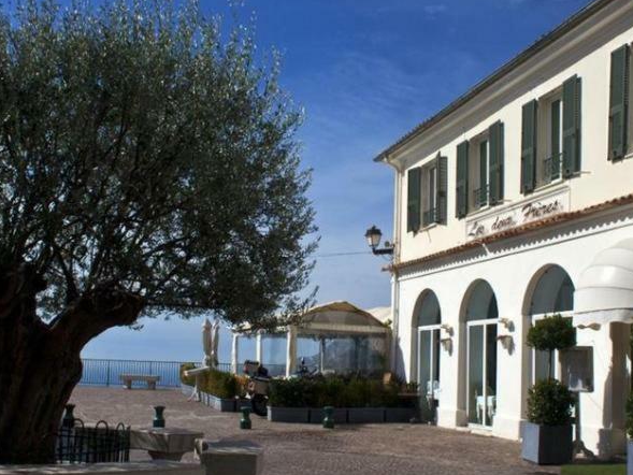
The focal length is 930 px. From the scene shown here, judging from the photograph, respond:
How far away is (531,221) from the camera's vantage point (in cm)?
1800

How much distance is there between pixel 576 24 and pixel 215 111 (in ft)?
30.6

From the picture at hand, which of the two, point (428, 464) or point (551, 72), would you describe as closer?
point (428, 464)

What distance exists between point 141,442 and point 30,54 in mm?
5283

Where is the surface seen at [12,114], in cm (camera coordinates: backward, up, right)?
(-810, 107, -263)

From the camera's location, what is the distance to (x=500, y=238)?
62.4 feet

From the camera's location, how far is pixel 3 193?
8237 mm

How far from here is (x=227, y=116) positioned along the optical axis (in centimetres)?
939

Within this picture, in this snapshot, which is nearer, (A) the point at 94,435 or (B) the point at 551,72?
(A) the point at 94,435

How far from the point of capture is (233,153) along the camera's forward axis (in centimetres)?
928

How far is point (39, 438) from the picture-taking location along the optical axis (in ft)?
31.3

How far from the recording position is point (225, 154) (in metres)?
9.17

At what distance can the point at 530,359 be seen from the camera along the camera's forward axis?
18136 mm

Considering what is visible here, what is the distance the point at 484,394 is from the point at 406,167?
25.7 feet

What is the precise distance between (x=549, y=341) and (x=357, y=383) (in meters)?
8.32

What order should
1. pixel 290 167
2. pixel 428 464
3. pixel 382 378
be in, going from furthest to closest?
pixel 382 378
pixel 428 464
pixel 290 167

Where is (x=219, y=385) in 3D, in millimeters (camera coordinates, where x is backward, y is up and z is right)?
(-24841, -3933, -2571)

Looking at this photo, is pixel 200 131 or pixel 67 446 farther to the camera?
pixel 67 446

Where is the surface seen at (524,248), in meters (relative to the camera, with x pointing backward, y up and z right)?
(-18.19, -0.22, 4.12)

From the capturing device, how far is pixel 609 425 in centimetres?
1504

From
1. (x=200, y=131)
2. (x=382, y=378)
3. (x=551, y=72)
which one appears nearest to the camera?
(x=200, y=131)

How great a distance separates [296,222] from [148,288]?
2.14 metres

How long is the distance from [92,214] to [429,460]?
864 centimetres
